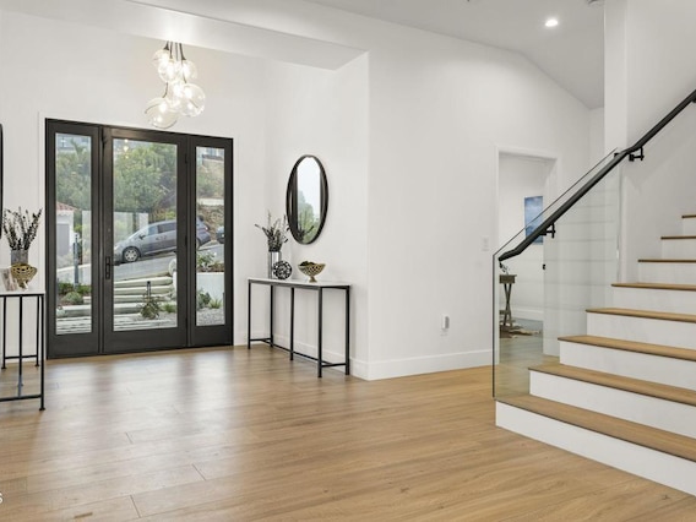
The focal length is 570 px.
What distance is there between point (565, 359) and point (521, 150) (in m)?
2.88

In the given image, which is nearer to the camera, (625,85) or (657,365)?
(657,365)

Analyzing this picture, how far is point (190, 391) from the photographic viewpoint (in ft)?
14.6

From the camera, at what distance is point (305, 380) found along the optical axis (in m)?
4.86

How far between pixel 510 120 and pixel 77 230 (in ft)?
15.1

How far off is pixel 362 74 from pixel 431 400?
282 centimetres

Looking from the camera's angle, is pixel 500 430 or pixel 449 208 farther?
pixel 449 208

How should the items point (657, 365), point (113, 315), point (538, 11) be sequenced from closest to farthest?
1. point (657, 365)
2. point (538, 11)
3. point (113, 315)

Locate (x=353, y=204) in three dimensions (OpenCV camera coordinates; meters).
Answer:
(0.05, -0.51, 5.15)

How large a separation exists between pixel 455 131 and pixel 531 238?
7.03 ft

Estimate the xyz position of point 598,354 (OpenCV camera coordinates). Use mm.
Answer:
(1524, 570, 3487)

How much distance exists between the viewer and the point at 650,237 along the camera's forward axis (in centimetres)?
429

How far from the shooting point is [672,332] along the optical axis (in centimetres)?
335

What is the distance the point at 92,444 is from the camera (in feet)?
10.5

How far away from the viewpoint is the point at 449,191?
5.39m

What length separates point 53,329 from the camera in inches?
228

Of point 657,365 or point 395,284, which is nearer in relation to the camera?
point 657,365

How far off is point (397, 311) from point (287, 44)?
2.45m

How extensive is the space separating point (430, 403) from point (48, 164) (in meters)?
4.48

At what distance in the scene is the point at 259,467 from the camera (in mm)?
2853

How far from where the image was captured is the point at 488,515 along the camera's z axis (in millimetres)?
2334

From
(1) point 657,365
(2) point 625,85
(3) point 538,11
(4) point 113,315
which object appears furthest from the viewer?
(4) point 113,315

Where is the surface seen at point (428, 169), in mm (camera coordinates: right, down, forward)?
(740, -842, 5274)
